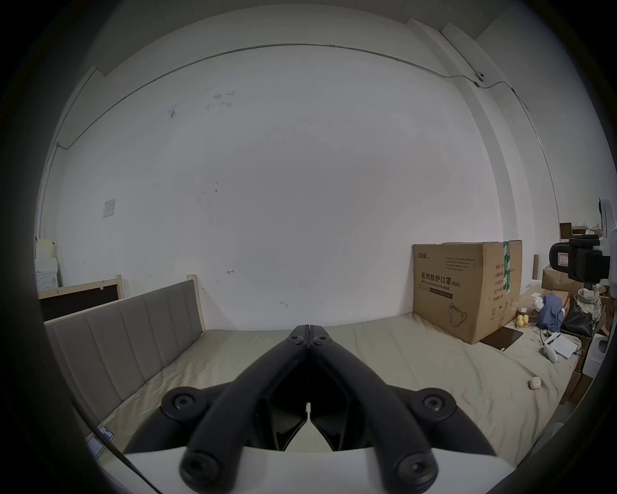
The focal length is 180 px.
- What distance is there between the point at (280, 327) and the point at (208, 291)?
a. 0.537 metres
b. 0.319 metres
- a.
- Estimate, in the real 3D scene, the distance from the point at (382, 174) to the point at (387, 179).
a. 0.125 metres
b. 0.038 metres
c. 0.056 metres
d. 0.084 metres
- c.
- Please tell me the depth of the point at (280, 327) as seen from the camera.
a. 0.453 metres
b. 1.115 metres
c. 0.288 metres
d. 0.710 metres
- b.
